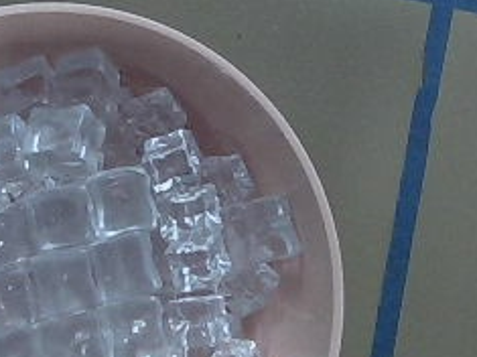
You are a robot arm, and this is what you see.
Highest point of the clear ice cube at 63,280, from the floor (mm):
59
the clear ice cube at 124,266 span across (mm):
23
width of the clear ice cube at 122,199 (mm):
22
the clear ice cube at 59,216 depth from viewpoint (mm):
354
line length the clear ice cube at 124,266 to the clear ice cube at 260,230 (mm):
54
